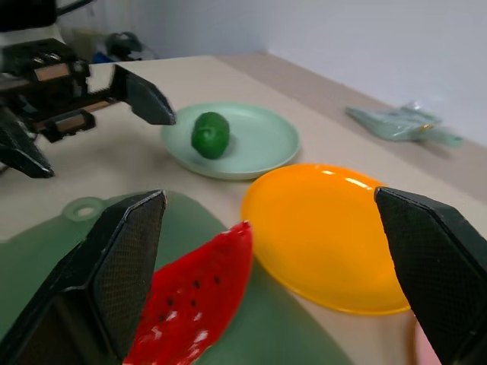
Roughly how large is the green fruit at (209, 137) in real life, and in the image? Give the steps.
Physical size ~ 6.5 cm
Endpoints: (204, 156), (218, 113)
Apparent size = sqrt((218 - 204)**2 + (156 - 113)**2) = 45 px
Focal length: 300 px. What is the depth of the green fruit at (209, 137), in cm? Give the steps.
Distance = focal length * physical size / apparent size = 300 * 6.5 / 45 = 43.3 cm
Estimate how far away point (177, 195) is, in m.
0.346
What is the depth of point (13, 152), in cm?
15.8
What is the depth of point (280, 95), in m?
0.648
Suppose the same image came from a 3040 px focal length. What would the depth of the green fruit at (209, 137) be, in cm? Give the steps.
Distance = focal length * physical size / apparent size = 3040 * 6.5 / 45 = 439.1 cm
